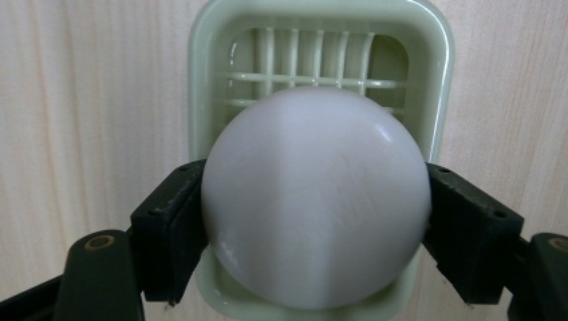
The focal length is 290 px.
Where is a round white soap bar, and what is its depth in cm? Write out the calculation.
Position in the image: (316, 185)
Edge pixels: (202, 206), (429, 188)
Apparent size = √((429 − 202)² + (206 − 188)²) = 228 px
Physical size ≈ 5.8 cm
Depth = focal length × physical size / apparent size = 290 × 5.8 / 228 = 7.4 cm
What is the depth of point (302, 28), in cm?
10.2
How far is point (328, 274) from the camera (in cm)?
7.3
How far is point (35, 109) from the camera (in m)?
0.13
